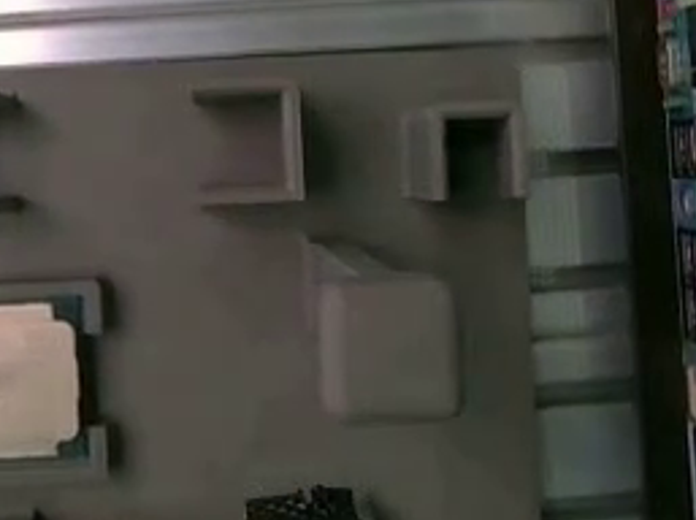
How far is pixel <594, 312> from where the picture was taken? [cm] In camera coordinates, pixel <594, 312> has a depth of 38.6cm.
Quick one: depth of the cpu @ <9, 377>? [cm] From the lens, the cpu @ <9, 377> is about 34.2cm away.
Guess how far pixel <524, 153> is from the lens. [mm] The z-distance from the camera to pixel <524, 153> is 332mm.
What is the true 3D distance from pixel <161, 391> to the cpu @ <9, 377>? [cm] Between pixel <161, 391> and the cpu @ <9, 377>, the distance is 5.1cm.
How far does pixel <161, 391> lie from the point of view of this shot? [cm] Pixel <161, 391> appears at a camera distance of 36.4cm.
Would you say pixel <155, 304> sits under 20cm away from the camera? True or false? false
